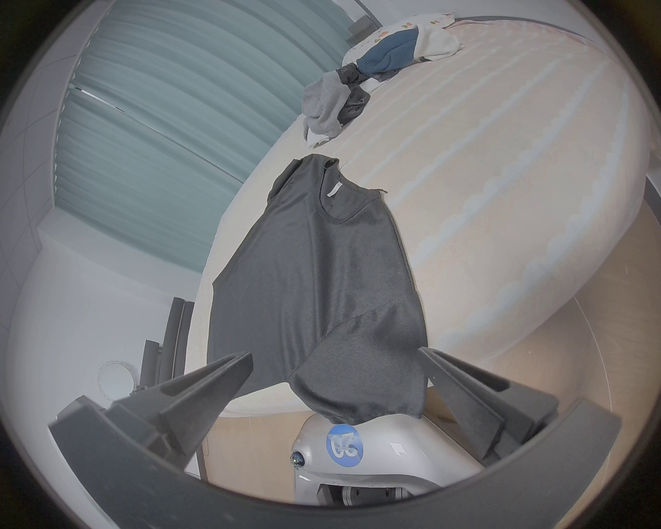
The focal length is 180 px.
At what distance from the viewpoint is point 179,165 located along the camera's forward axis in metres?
1.203

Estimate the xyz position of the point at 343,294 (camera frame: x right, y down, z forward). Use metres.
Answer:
(0.015, 0.034, 0.198)

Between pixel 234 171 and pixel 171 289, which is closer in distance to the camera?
pixel 234 171

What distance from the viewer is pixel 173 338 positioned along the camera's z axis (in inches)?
61.22

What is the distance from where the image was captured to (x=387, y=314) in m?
0.155

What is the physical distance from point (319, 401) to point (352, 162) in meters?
0.365

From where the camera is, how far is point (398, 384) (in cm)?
12.9

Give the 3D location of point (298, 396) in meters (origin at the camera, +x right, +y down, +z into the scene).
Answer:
(-0.039, 0.164, 0.189)

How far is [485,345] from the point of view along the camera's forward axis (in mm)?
98

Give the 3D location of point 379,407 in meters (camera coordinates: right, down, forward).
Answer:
(0.047, 0.136, 0.138)

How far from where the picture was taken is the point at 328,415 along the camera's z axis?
0.173 metres

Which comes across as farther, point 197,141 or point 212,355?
point 197,141

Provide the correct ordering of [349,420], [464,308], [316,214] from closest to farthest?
[464,308] → [349,420] → [316,214]

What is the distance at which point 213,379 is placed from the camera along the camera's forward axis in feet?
0.185

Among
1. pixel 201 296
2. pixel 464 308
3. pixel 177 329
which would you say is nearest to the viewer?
pixel 464 308

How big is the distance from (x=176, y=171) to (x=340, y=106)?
179.6cm

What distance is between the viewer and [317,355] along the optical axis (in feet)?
0.621

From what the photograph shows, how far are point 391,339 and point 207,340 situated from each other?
667mm

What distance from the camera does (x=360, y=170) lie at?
265mm

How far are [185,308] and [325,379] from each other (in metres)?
2.506

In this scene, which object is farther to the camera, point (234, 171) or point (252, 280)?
point (234, 171)

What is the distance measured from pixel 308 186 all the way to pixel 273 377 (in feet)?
1.148

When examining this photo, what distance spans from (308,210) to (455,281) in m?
0.261
